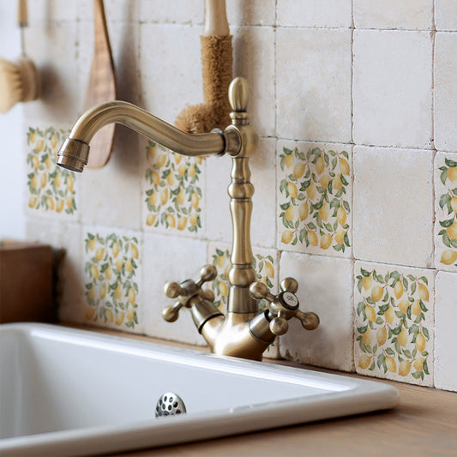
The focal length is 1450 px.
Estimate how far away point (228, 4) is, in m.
1.572
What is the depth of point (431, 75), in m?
1.401
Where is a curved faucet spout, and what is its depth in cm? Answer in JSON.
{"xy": [141, 126], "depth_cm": 142.6}
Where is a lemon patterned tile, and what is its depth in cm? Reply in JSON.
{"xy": [394, 322], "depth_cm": 145.5}
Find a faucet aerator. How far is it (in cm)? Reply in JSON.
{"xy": [73, 154], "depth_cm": 136.5}
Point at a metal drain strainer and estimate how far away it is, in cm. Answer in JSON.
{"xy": [170, 405], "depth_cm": 146.4}
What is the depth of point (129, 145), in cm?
169.8
